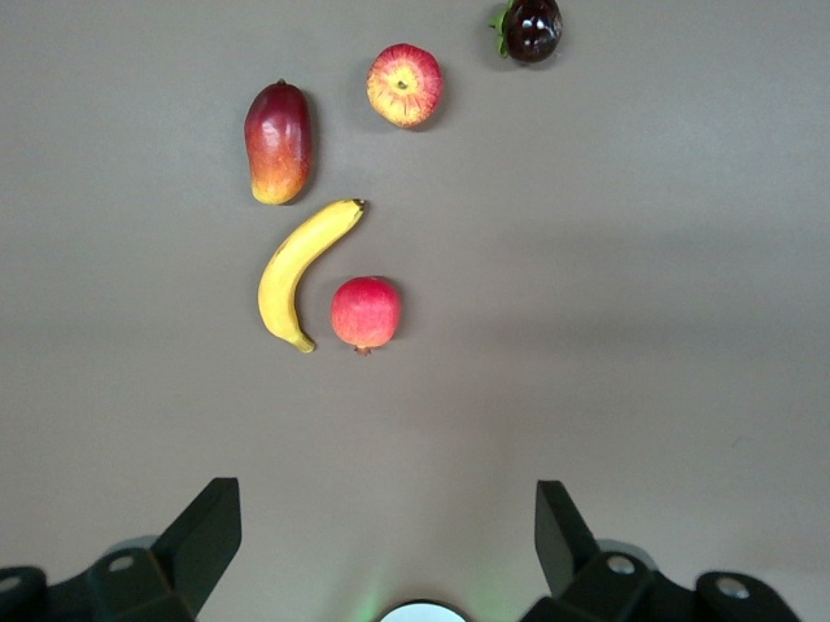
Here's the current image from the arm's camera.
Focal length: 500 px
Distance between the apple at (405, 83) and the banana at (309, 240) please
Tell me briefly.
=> Roughly 18.8 cm in a straight line.
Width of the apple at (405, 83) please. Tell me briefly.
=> 7.1 cm wide.
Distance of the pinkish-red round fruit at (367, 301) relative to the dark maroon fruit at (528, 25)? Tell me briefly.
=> Straight line: 30.8 cm.
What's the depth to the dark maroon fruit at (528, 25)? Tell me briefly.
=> Maybe 46.8 cm.
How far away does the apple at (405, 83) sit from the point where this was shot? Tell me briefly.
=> Looks like 47.5 cm.
